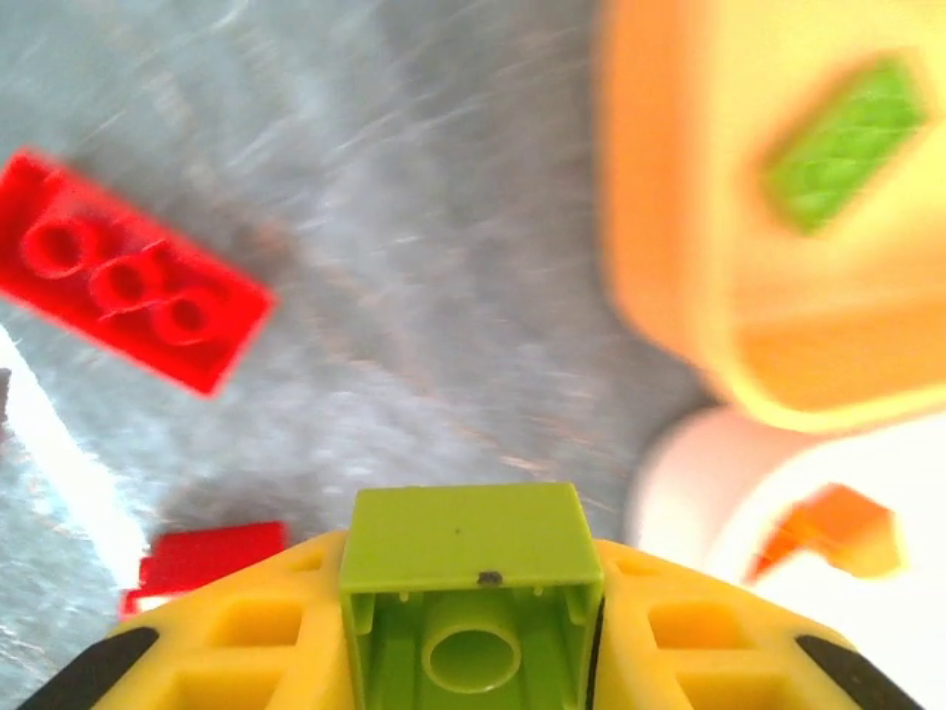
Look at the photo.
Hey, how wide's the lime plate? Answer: ~0.031 m.
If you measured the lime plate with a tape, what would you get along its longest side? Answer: ~0.065 m.
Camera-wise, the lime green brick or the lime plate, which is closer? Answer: The lime green brick.
